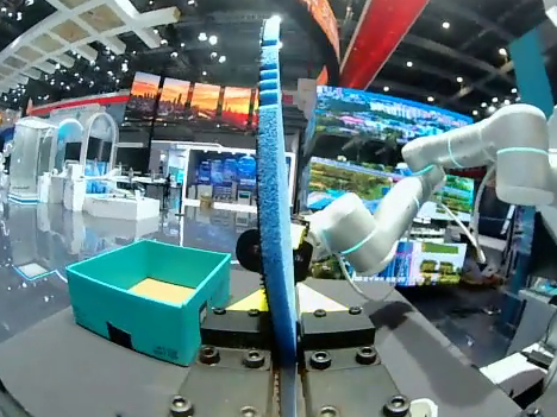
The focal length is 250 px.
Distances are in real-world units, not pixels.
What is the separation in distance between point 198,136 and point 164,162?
114.7cm

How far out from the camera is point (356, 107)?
2.34 metres

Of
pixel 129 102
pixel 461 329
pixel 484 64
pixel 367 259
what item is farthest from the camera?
pixel 129 102

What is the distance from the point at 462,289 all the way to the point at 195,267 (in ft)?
11.60

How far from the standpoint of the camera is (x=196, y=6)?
12.599 ft

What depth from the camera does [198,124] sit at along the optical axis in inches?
247.85

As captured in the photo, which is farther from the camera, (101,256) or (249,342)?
(101,256)

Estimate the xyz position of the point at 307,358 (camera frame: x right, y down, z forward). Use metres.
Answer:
(0.008, 0.047, 0.069)

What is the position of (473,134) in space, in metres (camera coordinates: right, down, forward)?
(0.419, -0.155, 0.408)

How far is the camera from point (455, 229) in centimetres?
245.0

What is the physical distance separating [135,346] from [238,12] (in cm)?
568.4

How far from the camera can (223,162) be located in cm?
632.2

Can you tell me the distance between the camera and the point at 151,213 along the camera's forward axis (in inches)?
203.49

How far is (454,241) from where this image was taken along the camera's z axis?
243.0 centimetres

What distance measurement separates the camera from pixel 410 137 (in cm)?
232.1

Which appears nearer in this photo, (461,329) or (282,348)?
(282,348)

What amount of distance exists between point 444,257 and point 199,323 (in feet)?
9.29

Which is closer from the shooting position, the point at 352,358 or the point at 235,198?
the point at 352,358

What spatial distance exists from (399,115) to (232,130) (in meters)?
4.85

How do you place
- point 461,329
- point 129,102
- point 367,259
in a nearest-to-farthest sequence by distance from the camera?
point 367,259 → point 461,329 → point 129,102

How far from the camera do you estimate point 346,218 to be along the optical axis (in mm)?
485

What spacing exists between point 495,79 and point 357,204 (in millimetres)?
6723

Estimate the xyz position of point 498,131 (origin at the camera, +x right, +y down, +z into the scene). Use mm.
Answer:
(405, -139, 318)
